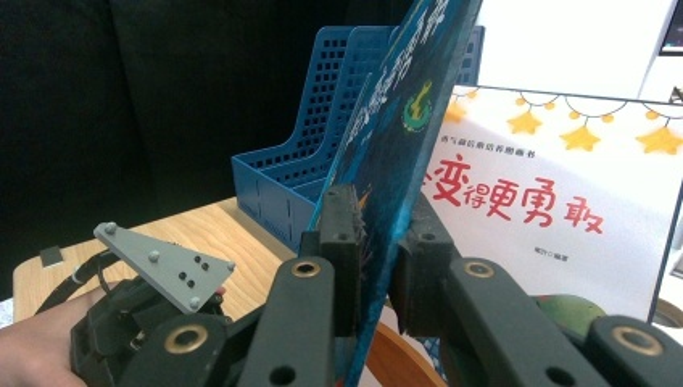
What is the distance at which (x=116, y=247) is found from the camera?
18.8cm

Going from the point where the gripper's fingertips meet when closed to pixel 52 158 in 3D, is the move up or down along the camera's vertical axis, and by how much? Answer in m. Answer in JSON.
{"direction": "up", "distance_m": 0.100}

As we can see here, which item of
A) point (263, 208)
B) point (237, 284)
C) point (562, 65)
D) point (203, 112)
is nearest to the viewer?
point (237, 284)

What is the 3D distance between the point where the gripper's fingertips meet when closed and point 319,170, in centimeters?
44.7

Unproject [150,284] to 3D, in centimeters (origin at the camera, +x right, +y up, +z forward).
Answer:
(-11.4, -5.5, 20.9)

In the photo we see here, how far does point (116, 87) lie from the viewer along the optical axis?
1.02 metres

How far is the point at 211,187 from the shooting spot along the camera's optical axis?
51.55 inches

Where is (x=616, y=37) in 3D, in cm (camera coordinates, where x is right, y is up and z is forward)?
(109.6, 61.8, 138.4)

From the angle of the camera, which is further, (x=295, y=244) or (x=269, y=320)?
(x=295, y=244)

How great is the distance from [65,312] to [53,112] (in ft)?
3.11

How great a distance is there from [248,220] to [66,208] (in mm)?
810

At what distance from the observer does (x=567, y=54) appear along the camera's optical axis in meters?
1.50

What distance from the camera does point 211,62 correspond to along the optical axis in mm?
1165

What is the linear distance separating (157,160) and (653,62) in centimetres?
186.5

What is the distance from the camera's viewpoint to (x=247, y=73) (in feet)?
4.10

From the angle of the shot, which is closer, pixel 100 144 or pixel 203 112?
pixel 100 144

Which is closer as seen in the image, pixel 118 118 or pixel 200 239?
pixel 200 239

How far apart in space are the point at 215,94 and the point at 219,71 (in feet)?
0.25

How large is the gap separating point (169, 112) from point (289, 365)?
4.080 ft

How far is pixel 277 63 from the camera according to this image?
1315 millimetres

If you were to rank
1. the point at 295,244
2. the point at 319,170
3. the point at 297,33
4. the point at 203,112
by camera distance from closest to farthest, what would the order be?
the point at 295,244, the point at 319,170, the point at 203,112, the point at 297,33

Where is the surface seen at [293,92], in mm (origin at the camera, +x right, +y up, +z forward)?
(-188, 402, 1405)

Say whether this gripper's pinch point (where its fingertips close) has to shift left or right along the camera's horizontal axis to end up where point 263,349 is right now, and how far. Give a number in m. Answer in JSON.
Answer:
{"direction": "left", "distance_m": 0.020}

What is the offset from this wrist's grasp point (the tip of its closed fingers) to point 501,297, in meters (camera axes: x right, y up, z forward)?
(0.020, -0.012, -0.050)

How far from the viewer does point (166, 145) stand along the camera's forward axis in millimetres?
1155

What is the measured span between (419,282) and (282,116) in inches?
54.89

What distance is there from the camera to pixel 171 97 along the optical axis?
1120 mm
